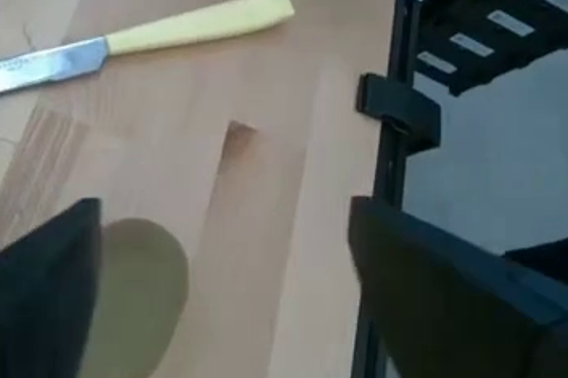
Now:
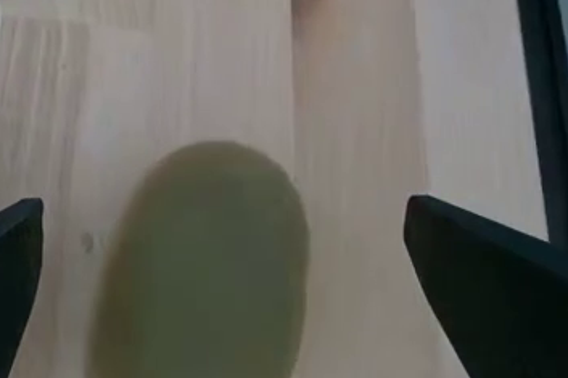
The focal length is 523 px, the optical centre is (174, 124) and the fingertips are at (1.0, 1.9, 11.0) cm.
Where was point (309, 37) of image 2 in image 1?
[229, 174]
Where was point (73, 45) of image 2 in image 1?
[75, 135]
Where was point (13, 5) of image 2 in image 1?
[45, 99]
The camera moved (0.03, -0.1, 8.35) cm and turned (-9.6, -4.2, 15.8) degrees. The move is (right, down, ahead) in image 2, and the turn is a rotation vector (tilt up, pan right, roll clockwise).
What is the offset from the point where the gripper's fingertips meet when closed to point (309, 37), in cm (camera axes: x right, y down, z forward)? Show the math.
Match in image 1: (229, 174)
Lens distortion: small
With the camera's turn undone = (229, 174) rotated by (9.6, 4.2, -15.8) degrees = (267, 65)
Shift in x = 267 − 309 = -42 px
Pixels from centre = 267 − 174 = 93 px
Depth = (focal length × move right − pixels from centre × move ahead) ÷ shift = (523 × 0.03 − 93 × 8.35) ÷ (-42) = (15.69 − 776.55) ÷ (-42) = -760.86 ÷ (-42) = 18.1 cm
Right of the camera = (x − centre x) × depth ÷ focal length = (309 − 174) × 18.1 ÷ 523 = 4.7 cm
Down from the camera = (y − centre y) × depth ÷ focal length = (37 − 124) × 18.1 ÷ 523 = -3.0 cm
From the fingertips = (right, down, depth) − fingertips = (4.7, -3.0, 18.1) − (1.0, 1.9, 11.0) = (3.7, -4.9, 7.1) cm
Between the fingers? no
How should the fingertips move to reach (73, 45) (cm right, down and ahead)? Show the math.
Match in image 1: (75, 135)
Lens distortion: small
With the camera's turn undone = (75, 135) rotated by (9.6, 4.2, -15.8) degrees = (108, 70)
Shift in x = 108 − 73 = 35 px
Pixels from centre = 108 − 174 = -66 px
Depth = (focal length × move right − pixels from centre × move ahead) ÷ shift = (523 × 0.03 − (-66) × 8.35) ÷ 35 = (15.69 − (-551.1)) ÷ 35 = 566.79 ÷ 35 = 16.2 cm
Right of the camera = (x − centre x) × depth ÷ focal length = (73 − 174) × 16.2 ÷ 523 = -3.1 cm
Down from the camera = (y − centre y) × depth ÷ focal length = (45 − 124) × 16.2 ÷ 523 = -2.4 cm
From the fingertips = (right, down, depth) − fingertips = (-3.1, -2.4, 16.2) − (1.0, 1.9, 11.0) = (-4.1, -4.3, 5.2) cm
Between the fingers? no
